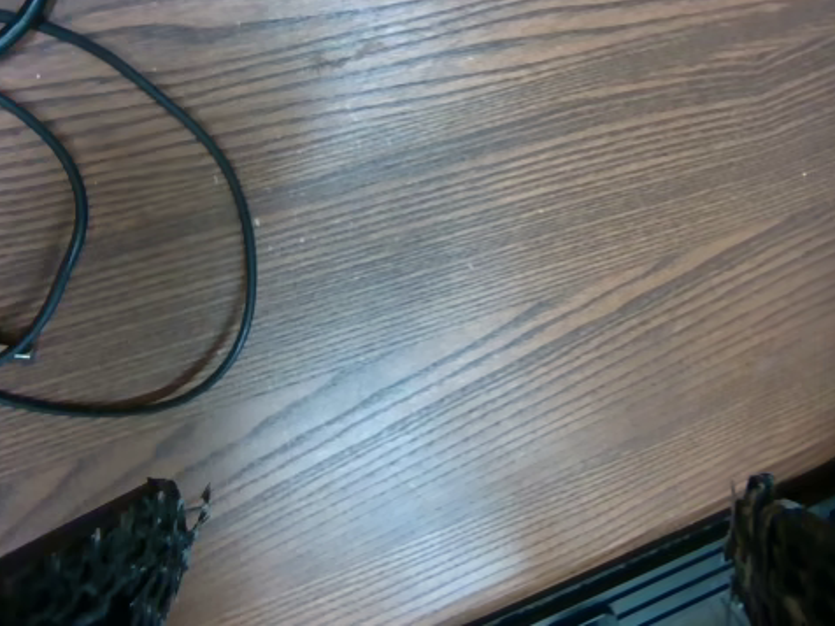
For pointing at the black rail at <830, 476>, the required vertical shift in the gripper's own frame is down.
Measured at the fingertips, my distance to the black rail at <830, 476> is 41.6 cm.
